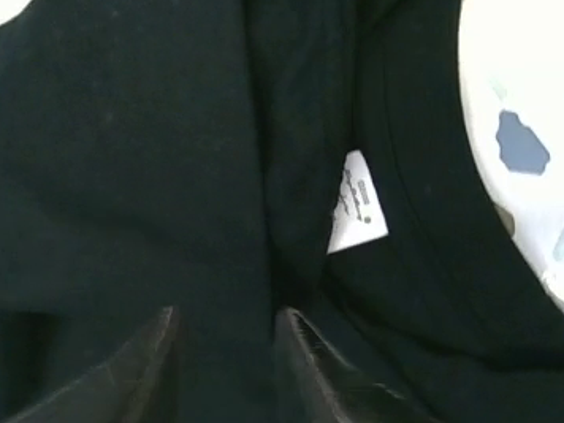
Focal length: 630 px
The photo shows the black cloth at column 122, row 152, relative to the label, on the left.
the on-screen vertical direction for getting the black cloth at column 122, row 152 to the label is down
